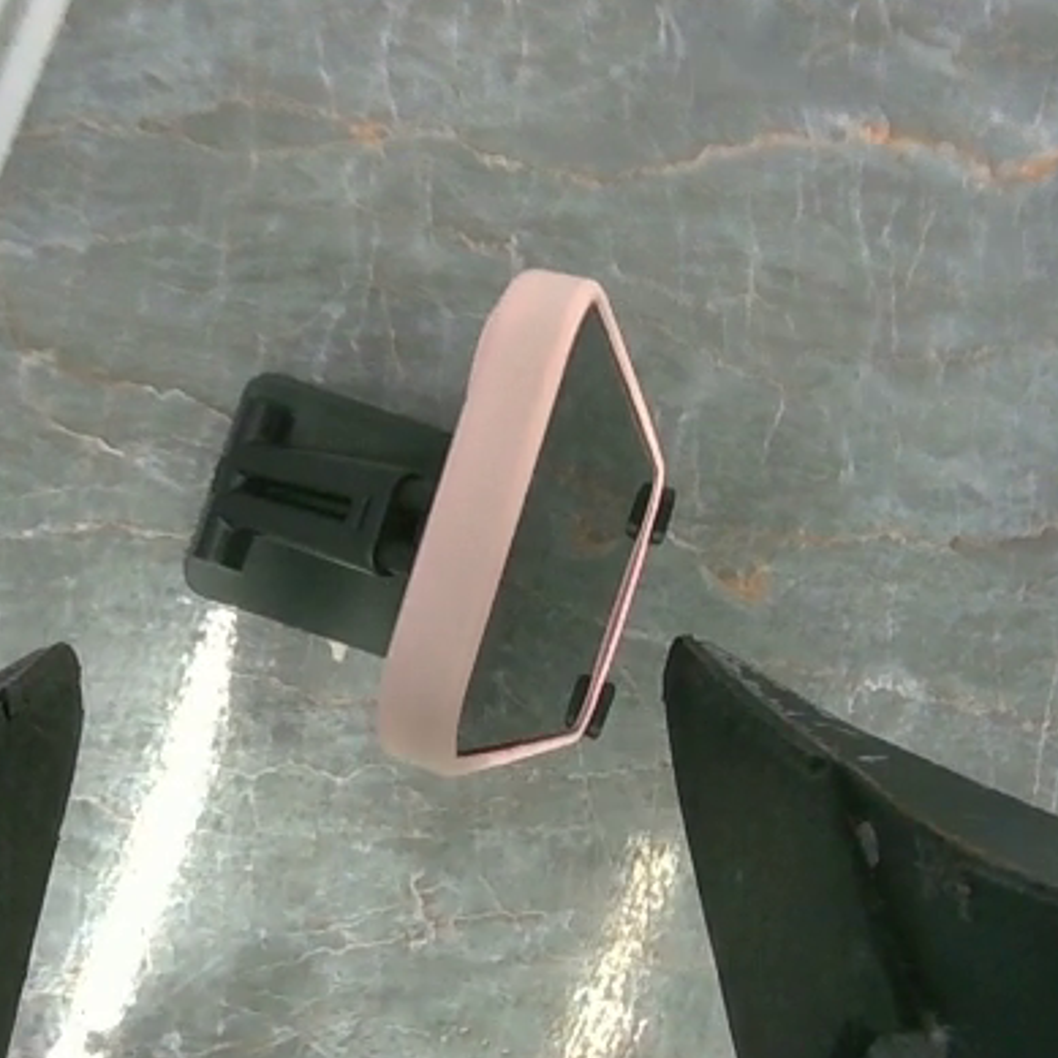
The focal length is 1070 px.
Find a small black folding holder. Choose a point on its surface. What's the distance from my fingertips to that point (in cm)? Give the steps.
Where the fingertips would meet: at (373, 673), depth ≈ 14.9 cm
Small black folding holder: at (325, 480), depth ≈ 26.8 cm
Forward = object depth - fingertip depth = 26.8 - 14.9 = 11.9 cm
Right of the fingertips ≈ -1.4 cm
Down from the fingertips ≈ -3.3 cm
Distance = √(forward² + right² + down²) = √(11.9² + (-1.4)² + (-3.3)²) = 12.4 cm
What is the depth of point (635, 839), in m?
0.327
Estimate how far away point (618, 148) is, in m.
0.333
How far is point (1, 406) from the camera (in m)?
0.325
